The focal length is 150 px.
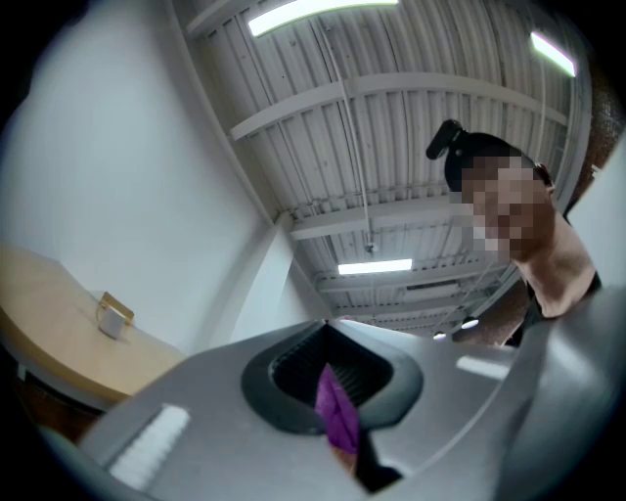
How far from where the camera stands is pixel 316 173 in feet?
6.049

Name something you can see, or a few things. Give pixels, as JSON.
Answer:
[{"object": "mug", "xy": [111, 324]}]

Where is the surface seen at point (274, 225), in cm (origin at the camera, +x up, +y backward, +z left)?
(33.8, -208.3, 68.4)

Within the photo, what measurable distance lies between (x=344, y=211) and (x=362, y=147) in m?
0.926

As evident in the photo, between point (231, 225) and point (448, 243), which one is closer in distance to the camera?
point (231, 225)

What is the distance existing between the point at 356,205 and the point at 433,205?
3.660ft

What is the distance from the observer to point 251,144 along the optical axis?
158.9cm

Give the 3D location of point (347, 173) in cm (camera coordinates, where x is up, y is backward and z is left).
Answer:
(98.4, -179.3, -34.8)

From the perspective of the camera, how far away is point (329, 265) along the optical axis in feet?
10.567

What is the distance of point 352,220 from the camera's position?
6.472 feet

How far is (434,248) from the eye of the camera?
8.122 ft

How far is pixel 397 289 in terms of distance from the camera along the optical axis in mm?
3495

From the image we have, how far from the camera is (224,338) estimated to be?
3.318 feet

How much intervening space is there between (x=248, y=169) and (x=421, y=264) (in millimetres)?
3589

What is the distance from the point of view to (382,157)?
1.565 metres

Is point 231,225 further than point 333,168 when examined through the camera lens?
No

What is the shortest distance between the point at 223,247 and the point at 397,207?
2212 mm

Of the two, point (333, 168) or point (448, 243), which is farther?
point (448, 243)
